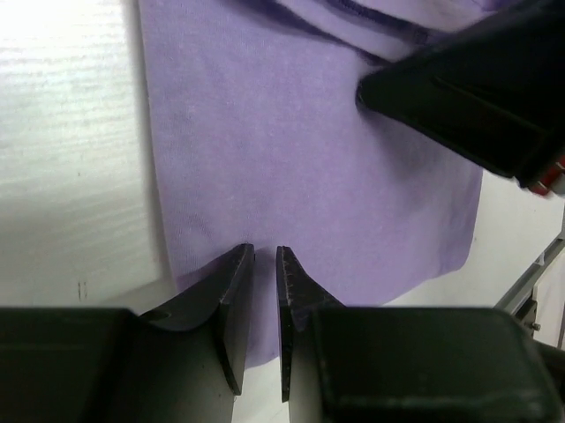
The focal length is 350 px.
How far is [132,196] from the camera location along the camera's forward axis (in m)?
0.120

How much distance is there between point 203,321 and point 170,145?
72 mm

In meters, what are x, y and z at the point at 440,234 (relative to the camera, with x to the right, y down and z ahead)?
(0.127, 0.015, 0.266)

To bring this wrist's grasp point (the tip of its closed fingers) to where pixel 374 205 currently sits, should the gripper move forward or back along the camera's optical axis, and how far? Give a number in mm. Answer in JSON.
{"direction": "forward", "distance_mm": 55}

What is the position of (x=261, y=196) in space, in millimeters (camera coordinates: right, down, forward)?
(-6, -8, 151)

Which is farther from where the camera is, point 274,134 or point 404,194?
point 404,194

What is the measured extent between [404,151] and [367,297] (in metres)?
0.094

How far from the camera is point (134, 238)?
0.122 meters

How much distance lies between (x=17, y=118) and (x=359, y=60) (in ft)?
0.477

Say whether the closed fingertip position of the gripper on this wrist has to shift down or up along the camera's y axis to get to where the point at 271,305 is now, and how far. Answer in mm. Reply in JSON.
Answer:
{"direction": "down", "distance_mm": 27}

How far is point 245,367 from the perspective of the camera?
164 millimetres

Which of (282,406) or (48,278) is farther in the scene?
(282,406)

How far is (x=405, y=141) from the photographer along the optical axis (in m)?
0.210

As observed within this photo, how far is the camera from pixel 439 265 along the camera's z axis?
27.6 cm

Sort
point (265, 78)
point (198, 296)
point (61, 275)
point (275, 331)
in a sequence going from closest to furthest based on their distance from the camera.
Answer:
point (198, 296) → point (61, 275) → point (265, 78) → point (275, 331)

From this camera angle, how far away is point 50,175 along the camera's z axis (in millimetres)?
104

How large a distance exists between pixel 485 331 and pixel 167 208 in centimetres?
11.0

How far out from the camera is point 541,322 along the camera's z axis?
0.542 metres

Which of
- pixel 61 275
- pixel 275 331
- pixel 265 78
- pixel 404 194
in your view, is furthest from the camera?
pixel 404 194

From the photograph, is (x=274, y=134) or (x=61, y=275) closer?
(x=61, y=275)

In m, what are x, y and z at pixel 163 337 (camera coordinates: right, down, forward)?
(-0.014, 0.016, 0.044)

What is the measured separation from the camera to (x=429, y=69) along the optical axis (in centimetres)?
15.8

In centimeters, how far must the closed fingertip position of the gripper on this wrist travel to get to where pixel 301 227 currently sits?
2.9

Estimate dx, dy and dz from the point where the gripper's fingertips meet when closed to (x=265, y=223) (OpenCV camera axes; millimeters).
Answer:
(1, -13, 6)

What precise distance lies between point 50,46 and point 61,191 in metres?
0.042

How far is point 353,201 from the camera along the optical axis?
19.2 cm

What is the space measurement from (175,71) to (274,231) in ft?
0.256
